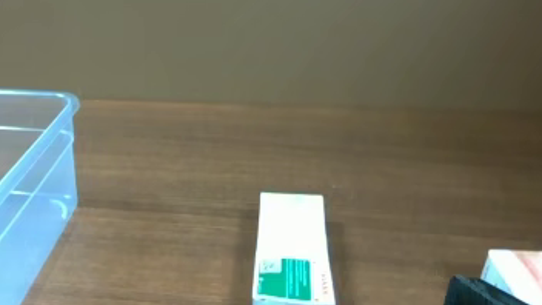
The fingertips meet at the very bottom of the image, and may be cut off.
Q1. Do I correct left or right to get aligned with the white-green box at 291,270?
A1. Right

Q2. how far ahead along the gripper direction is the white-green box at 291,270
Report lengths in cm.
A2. 18.8 cm

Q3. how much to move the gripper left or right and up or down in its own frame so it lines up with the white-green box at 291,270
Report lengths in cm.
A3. Right 4.8 cm / down 16.1 cm

